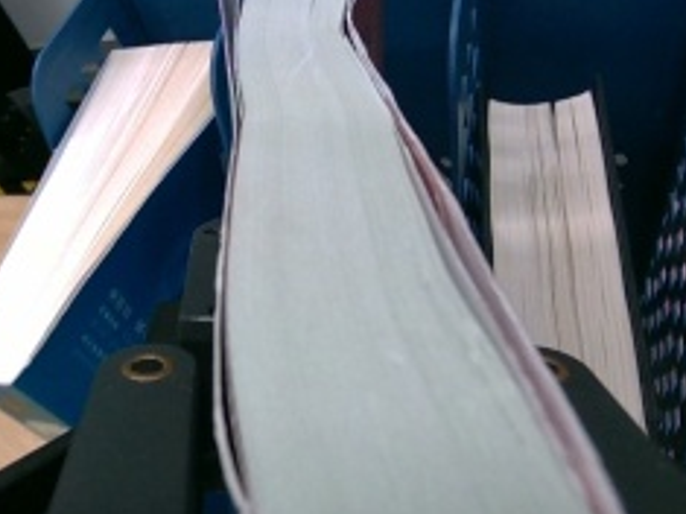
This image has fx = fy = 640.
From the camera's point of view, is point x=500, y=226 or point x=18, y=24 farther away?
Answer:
point x=18, y=24
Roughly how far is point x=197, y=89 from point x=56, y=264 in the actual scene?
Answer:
92 millimetres
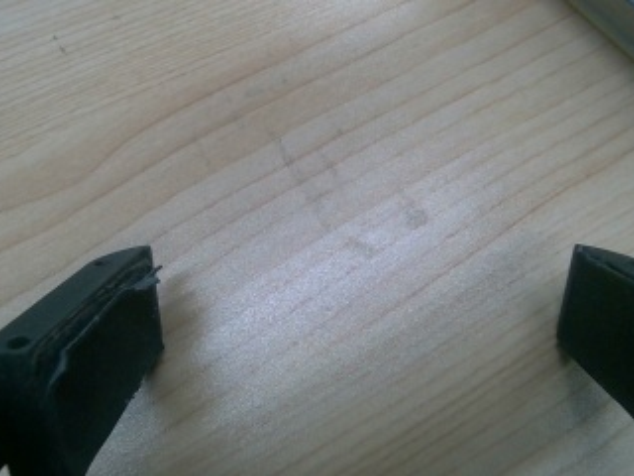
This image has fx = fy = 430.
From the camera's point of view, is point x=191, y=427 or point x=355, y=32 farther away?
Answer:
point x=355, y=32
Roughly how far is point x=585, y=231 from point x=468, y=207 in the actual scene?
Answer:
30 millimetres
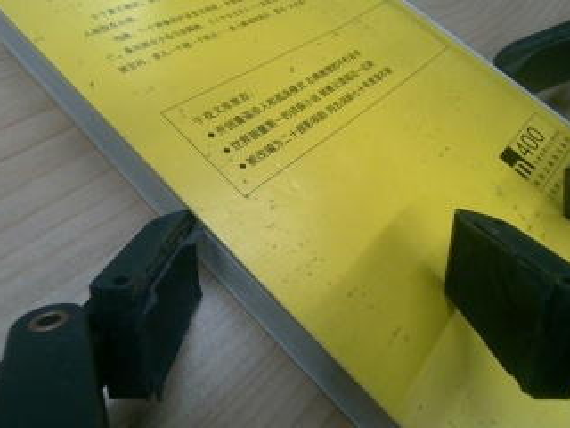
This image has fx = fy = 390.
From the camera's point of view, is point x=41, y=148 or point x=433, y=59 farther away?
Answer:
point x=433, y=59
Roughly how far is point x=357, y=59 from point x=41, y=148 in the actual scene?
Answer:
107 millimetres
